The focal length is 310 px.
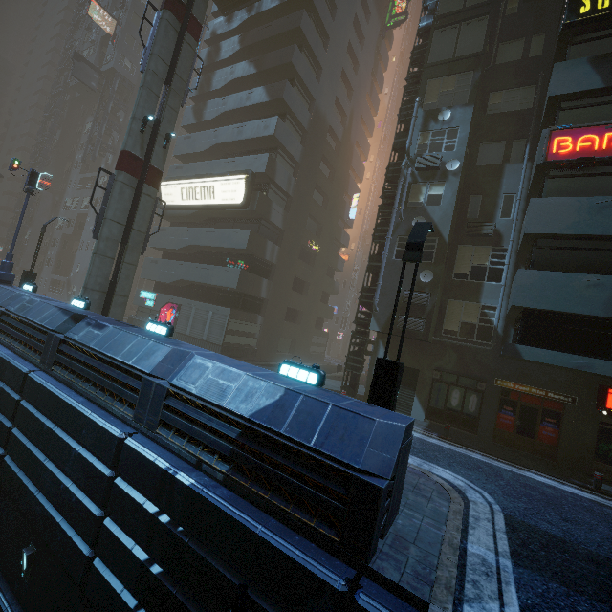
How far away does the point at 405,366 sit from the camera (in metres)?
16.7

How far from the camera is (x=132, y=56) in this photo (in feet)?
131

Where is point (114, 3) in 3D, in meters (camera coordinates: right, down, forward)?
(-26.65, -42.07, 42.53)

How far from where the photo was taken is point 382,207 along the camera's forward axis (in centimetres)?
1880

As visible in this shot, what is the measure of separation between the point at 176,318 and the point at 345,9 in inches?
1280

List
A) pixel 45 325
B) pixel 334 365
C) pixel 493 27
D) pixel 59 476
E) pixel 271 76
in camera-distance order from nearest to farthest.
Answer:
pixel 59 476
pixel 45 325
pixel 493 27
pixel 271 76
pixel 334 365

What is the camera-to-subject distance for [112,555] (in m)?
6.87

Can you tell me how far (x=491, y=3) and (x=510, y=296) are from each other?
15.7 metres

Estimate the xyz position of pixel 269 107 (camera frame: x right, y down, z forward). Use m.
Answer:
(-2.98, -16.04, 24.73)

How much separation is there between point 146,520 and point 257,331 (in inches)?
740

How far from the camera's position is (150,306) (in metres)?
26.6

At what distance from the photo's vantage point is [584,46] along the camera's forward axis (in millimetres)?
12812

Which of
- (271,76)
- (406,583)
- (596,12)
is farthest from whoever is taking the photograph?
(271,76)

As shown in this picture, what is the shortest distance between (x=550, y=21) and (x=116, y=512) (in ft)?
90.7

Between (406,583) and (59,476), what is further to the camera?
(59,476)

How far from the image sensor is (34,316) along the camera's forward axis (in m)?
12.3

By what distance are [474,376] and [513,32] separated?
18934 millimetres

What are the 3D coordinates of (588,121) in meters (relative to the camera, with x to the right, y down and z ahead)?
(11.36, -7.40, 12.30)

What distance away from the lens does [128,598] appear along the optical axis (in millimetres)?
6469

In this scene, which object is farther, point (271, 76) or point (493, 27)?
point (271, 76)

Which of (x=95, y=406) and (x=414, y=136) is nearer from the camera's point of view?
(x=95, y=406)

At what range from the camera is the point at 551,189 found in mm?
12508

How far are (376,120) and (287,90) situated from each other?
3330cm
